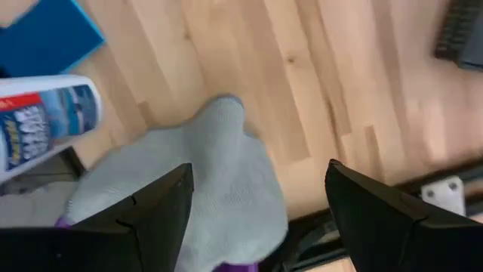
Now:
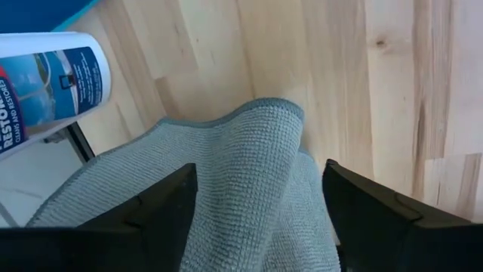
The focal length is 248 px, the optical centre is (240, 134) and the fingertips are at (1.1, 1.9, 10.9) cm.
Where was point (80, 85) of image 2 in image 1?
[84, 111]
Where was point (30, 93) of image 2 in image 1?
[55, 114]
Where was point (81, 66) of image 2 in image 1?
[83, 98]
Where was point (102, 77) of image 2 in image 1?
[96, 106]
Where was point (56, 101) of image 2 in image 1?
[70, 122]
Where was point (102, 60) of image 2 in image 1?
[96, 94]
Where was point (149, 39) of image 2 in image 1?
[133, 76]
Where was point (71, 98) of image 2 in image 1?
[78, 120]
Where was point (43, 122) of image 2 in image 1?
[61, 137]
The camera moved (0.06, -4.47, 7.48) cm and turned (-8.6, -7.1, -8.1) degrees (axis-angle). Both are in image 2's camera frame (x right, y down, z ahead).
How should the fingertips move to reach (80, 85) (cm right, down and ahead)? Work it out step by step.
In image 1: (84, 111)
Lens distortion: small
Corrected for the turn = (84, 111) rotated by (8.6, 7.1, 8.1) degrees = (127, 56)
Parallax in x = 127 − 80 = 47 px
Pixels from centre = 127 − 240 = -113 px
Depth = (focal length × move right − pixels from centre × move ahead) ÷ parallax = (248 × 0.06 − (-113) × 7.48) ÷ 47 = (14.88 − (-845.24)) ÷ 47 = 860.12 ÷ 47 = 18.3 cm
Right of the camera ≈ -12.0 cm
Down from the camera ≈ -3.6 cm
Offset = (right, down, depth) − fingertips = (-12.0, -3.6, 18.3) − (1.1, 1.9, 10.9) = (-13.1, -5.5, 7.4) cm
Between the fingers? no
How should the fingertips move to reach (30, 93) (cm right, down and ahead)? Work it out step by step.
In image 1: (55, 114)
Lens distortion: small
Corrected for the turn = (55, 114) rotated by (8.6, 7.1, 8.1) degrees = (101, 56)
Parallax in x = 101 − 30 = 71 px
Pixels from centre = 101 − 240 = -139 px
Depth = (focal length × move right − pixels from centre × move ahead) ÷ parallax = (248 × 0.06 − (-139) × 7.48) ÷ 71 = (14.88 − (-1039.72)) ÷ 71 = 1054.6 ÷ 71 = 14.9 cm
Right of the camera ≈ -12.8 cm
Down from the camera ≈ -2.5 cm
Offset = (right, down, depth) − fingertips = (-12.8, -2.5, 14.9) − (1.1, 1.9, 10.9) = (-13.9, -4.4, 4.0) cm
Between the fingers? no
